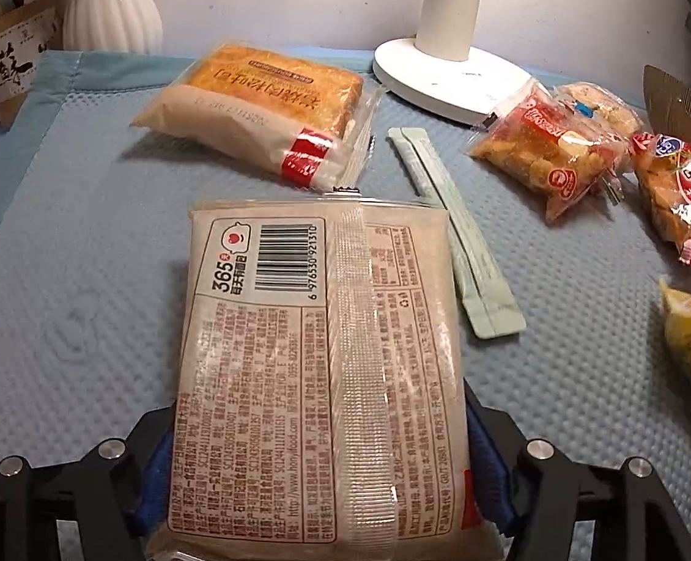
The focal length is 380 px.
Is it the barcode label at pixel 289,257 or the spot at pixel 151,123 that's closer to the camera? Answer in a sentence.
Between the barcode label at pixel 289,257 and the spot at pixel 151,123, the lens is nearest to the barcode label at pixel 289,257.
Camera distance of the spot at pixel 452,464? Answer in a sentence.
The camera's distance to the spot at pixel 452,464 comes out to 8.2 centimetres.
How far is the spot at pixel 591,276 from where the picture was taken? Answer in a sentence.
The z-distance from the camera to the spot at pixel 591,276 is 16.5 centimetres.
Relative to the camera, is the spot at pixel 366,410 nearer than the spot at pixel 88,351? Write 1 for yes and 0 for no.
1
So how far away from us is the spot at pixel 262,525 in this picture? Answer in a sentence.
From the lens, the spot at pixel 262,525 is about 7.1 centimetres away.
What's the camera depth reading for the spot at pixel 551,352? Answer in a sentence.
Along the camera's viewing axis, the spot at pixel 551,352 is 13.8 centimetres out.
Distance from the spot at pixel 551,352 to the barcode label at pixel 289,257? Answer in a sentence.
Between the barcode label at pixel 289,257 and the spot at pixel 551,352, the distance is 11.2 centimetres.
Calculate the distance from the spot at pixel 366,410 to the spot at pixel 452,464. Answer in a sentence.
The distance from the spot at pixel 366,410 to the spot at pixel 452,464 is 2.6 centimetres.
